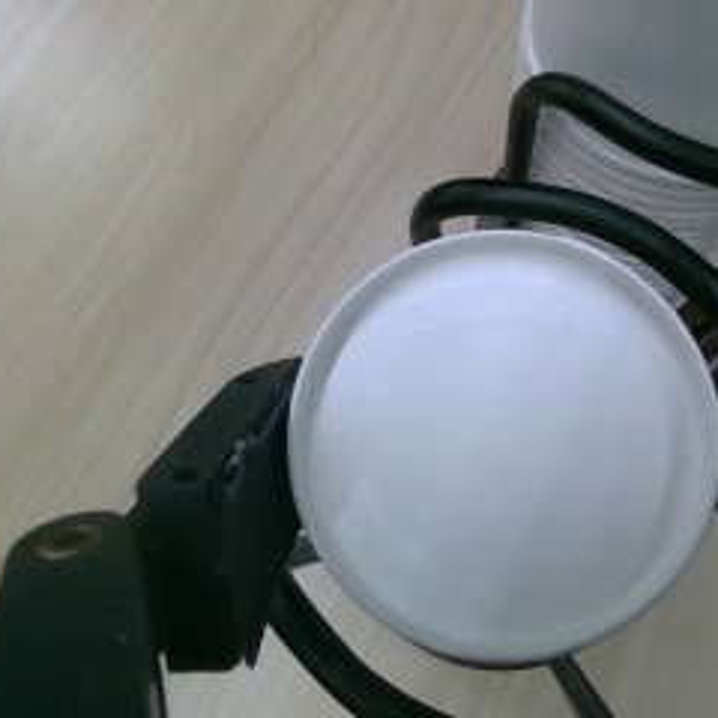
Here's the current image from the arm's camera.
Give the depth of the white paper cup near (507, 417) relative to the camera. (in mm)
about 80 millimetres
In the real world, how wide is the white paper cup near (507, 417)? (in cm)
about 5.2 centimetres
